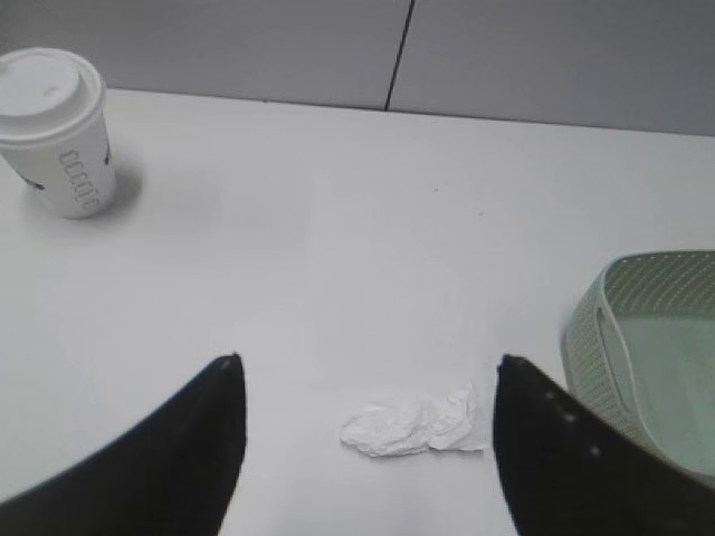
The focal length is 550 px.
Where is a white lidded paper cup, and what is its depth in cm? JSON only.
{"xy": [58, 132], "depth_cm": 36.4}
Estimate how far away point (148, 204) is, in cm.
47.8
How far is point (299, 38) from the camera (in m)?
0.502
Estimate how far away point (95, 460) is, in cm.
7.8
